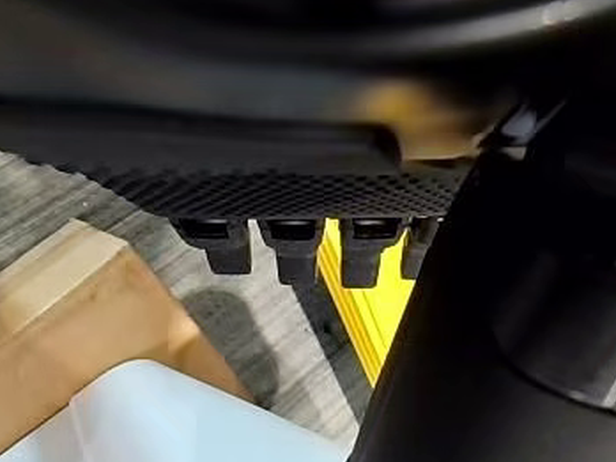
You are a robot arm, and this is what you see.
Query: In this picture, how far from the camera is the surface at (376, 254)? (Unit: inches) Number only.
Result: 6.7
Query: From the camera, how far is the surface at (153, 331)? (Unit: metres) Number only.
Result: 0.441
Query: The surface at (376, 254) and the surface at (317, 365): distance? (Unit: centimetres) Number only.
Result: 59.4
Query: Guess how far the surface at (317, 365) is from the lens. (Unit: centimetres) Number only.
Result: 73.5
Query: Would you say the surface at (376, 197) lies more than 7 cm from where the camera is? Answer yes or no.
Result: yes
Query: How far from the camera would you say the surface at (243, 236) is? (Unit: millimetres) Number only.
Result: 165
